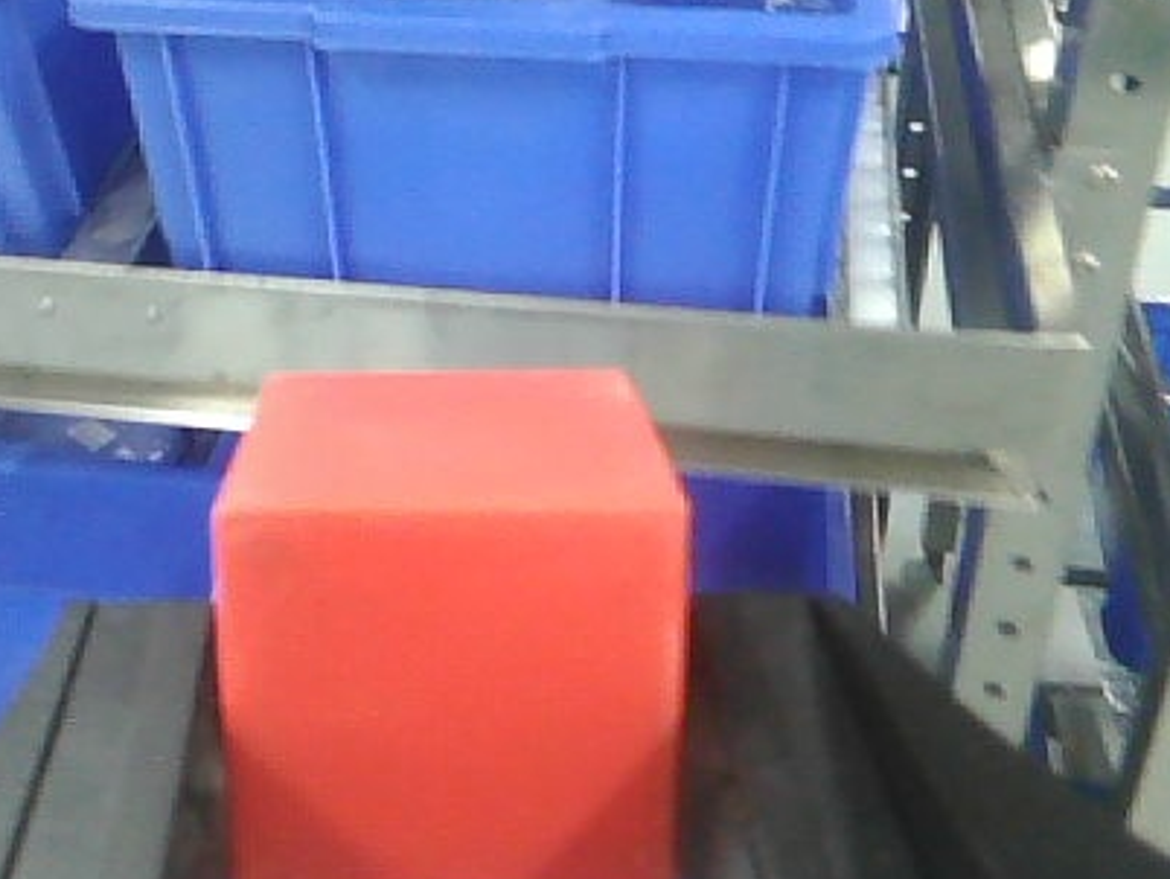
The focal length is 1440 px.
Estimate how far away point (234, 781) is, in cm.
10.6
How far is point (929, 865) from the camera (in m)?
0.081
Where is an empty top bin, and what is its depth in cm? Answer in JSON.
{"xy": [507, 152], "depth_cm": 65.7}
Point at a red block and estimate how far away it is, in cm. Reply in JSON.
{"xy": [449, 528], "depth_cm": 9.8}
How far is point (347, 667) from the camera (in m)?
0.102
